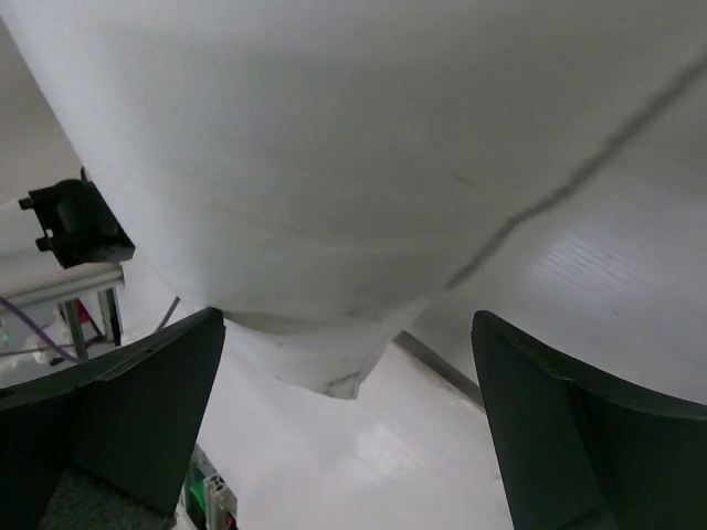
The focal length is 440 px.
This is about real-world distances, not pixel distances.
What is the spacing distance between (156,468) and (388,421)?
0.278 m

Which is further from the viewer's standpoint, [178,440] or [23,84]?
[23,84]

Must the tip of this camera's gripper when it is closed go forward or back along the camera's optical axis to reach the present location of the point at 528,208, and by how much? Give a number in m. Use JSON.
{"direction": "forward", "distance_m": 0.077}

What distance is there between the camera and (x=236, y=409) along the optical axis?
0.597m

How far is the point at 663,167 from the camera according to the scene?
0.180 metres

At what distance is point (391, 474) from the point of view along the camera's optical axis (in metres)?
0.375

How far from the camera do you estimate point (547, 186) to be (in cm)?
21.7

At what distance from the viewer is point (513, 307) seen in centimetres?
25.0

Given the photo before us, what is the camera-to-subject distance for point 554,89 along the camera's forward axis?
0.193 metres

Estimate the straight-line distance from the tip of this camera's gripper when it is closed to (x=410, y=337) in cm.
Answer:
17.7

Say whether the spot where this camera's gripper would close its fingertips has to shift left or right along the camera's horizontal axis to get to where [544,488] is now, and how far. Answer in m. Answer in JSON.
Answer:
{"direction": "right", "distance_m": 0.043}

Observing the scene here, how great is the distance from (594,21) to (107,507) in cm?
22.5

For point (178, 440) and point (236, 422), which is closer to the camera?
point (178, 440)

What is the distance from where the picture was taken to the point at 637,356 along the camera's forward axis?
0.208 m

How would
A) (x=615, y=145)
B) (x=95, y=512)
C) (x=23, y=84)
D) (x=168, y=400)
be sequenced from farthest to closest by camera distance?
(x=23, y=84) → (x=615, y=145) → (x=168, y=400) → (x=95, y=512)

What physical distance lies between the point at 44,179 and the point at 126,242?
0.339 metres

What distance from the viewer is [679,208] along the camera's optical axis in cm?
18.0

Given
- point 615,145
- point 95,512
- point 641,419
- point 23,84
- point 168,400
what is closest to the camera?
point 641,419

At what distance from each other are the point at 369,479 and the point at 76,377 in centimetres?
37.1

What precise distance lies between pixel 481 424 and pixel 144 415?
0.791 feet

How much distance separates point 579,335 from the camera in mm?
226

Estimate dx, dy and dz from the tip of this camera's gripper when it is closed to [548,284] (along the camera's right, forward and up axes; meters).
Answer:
(0.105, 0.082, 0.007)

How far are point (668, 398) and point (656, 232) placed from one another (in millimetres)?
139

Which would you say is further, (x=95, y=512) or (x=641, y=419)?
(x=95, y=512)

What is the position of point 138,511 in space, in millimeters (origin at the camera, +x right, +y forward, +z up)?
(-49, 93, -54)

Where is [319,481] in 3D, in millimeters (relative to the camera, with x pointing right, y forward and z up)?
(-48, 478, -244)

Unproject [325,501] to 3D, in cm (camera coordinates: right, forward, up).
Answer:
(-4.3, 48.3, -26.9)
